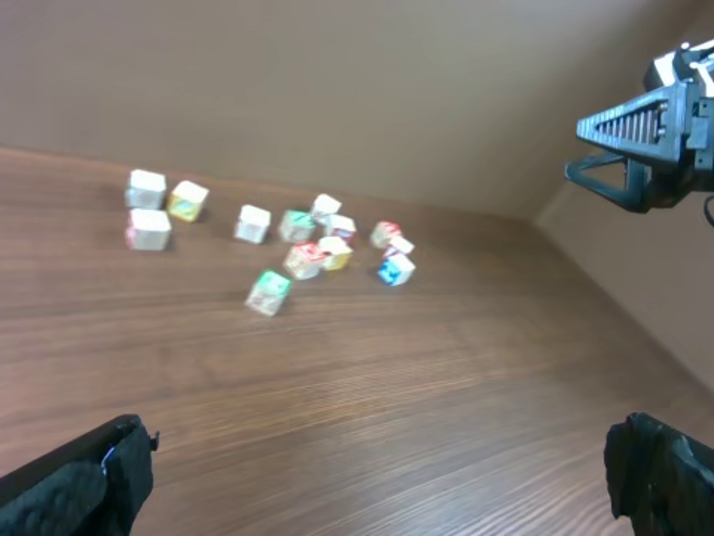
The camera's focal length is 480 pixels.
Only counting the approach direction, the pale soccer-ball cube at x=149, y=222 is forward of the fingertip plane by 367 mm.
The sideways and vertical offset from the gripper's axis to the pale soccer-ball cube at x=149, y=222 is 230 mm to the left and 92 mm down.
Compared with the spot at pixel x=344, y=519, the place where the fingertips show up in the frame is higher.
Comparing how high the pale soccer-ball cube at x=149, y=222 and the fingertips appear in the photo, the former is higher.
